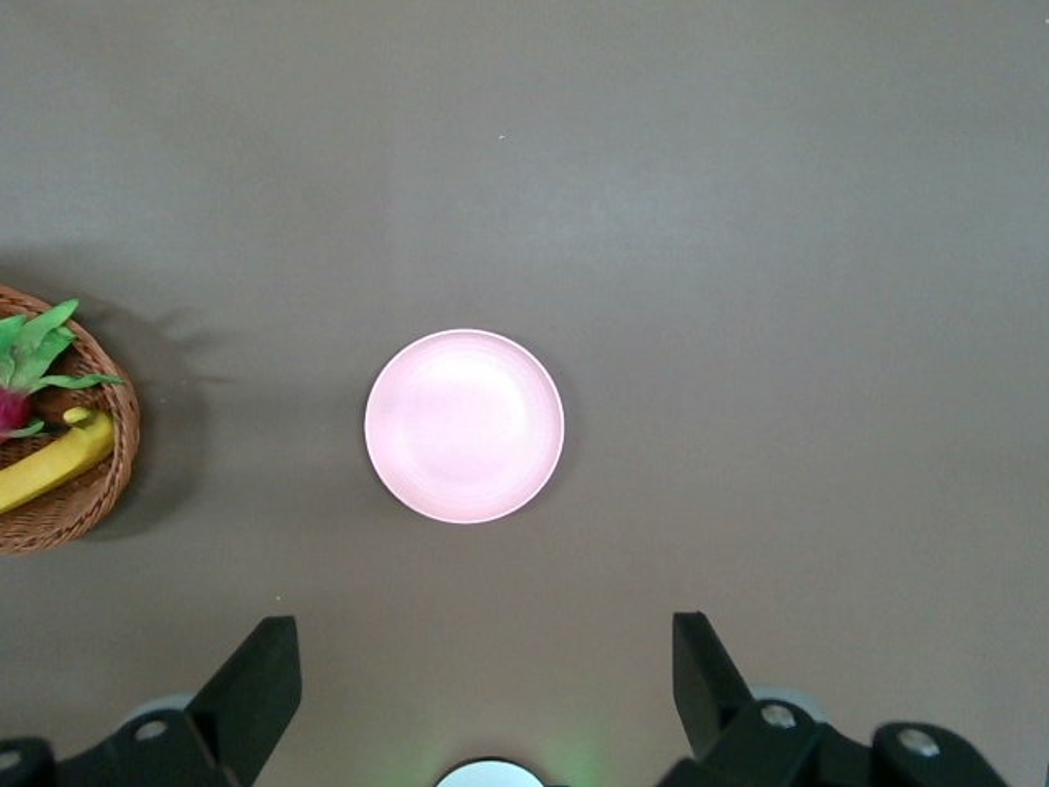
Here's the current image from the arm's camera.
With the gripper opened to 50 centimetres, will the pale pink plate fit between the fingers? Write 1 for yes and 0 for no. 1
